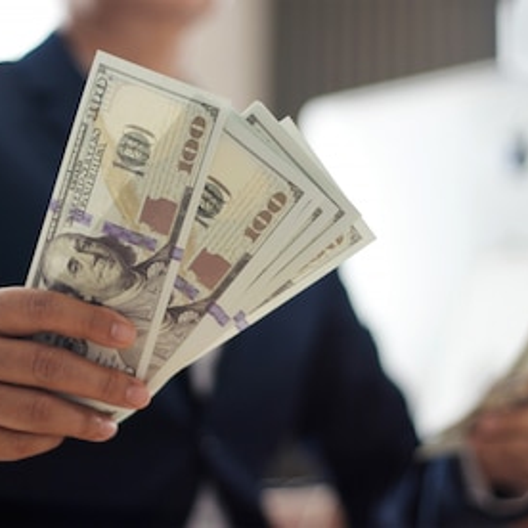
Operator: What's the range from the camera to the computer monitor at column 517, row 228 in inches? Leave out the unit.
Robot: 66.2
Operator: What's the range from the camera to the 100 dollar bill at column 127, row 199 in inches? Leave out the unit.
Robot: 29.6
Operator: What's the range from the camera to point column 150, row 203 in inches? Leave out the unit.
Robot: 29.7
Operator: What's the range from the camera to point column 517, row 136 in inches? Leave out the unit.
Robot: 66.3
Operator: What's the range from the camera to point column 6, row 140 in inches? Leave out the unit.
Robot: 33.5
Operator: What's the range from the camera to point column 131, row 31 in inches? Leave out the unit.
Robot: 33.4
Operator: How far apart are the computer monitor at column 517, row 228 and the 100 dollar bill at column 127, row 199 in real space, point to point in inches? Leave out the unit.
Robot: 37.8
